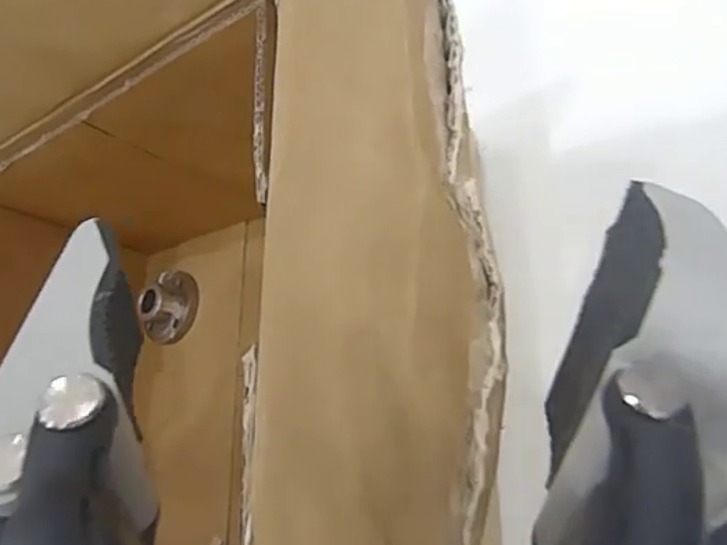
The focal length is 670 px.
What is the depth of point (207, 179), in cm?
41.3
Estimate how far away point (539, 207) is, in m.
0.34
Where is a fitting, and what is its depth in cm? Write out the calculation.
Position in the image: (167, 305)
Endpoints: (168, 271), (168, 344)
Size in pixels = 344 - 271 = 73 px
Physical size ~ 5.5 cm
Distance from the camera = focal length * physical size / size in pixels = 670 * 5.5 / 73 = 50.5 cm
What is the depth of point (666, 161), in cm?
30.3
